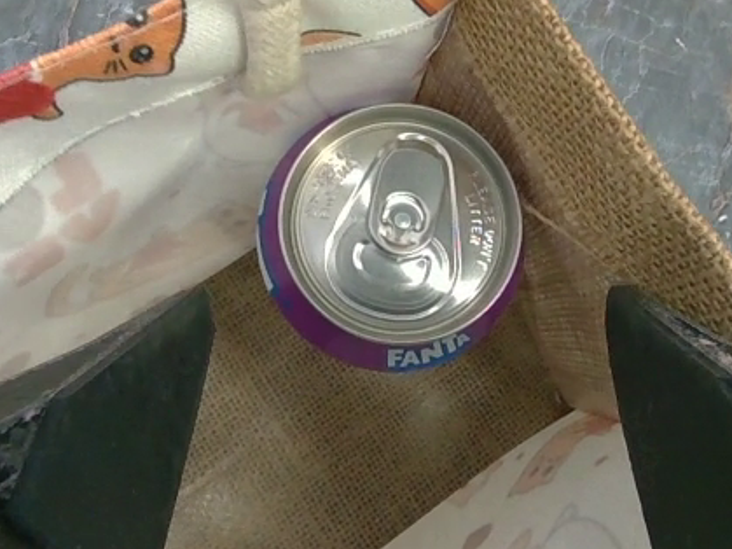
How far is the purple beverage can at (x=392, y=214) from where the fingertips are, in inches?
0.7
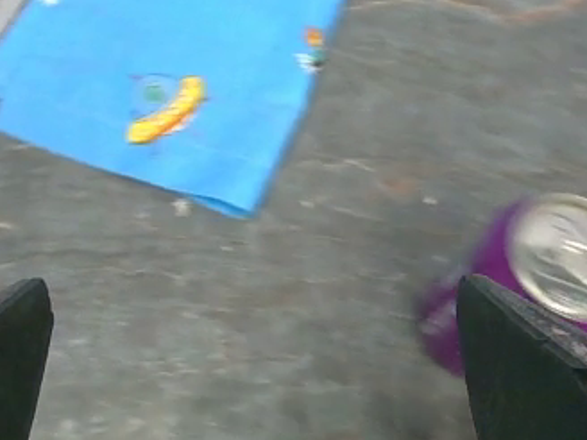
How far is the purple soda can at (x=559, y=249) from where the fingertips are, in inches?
7.0
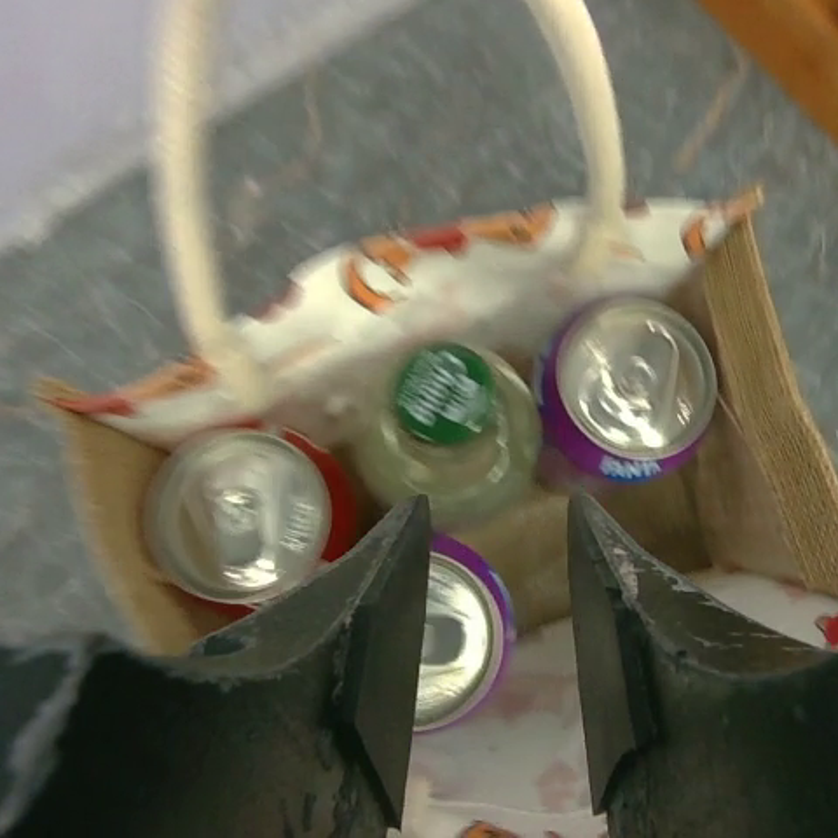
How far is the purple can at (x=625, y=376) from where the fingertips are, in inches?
3.8
